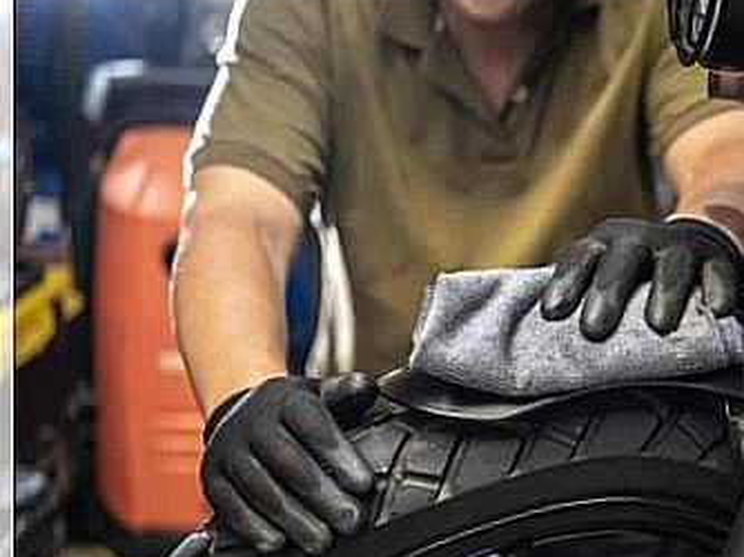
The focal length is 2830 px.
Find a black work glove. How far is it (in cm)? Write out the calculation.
Position in the image: (640, 264)
Opposite edges: (544, 290), (740, 257)
Size in pixels = √((740 − 544)² + (290 − 257)²) = 199 px
Real size ≈ 13.8 cm
Distance from the camera = focal length × real size ÷ size in pixels = 2830 × 13.8 ÷ 199 = 196.3 cm
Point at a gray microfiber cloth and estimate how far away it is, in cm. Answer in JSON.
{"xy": [553, 353], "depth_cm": 195.0}
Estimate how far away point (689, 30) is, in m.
1.93
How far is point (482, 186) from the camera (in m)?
2.01
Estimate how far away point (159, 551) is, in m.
2.00
